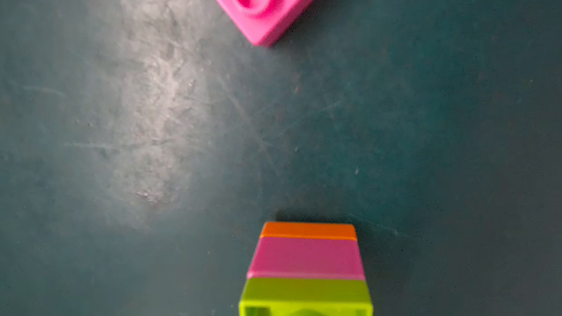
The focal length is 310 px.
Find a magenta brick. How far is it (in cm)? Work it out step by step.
Position in the image: (285, 257)
Edge pixels: (253, 257), (361, 259)
Span in the image = √((361 - 253)² + (259 - 257)²) = 108 px
Real span ≈ 3.2 cm
Depth = focal length · real span / span in the image = 310 · 3.2 / 108 = 9.2 cm
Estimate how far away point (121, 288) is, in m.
0.128
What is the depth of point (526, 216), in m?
0.110
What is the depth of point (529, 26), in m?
0.091
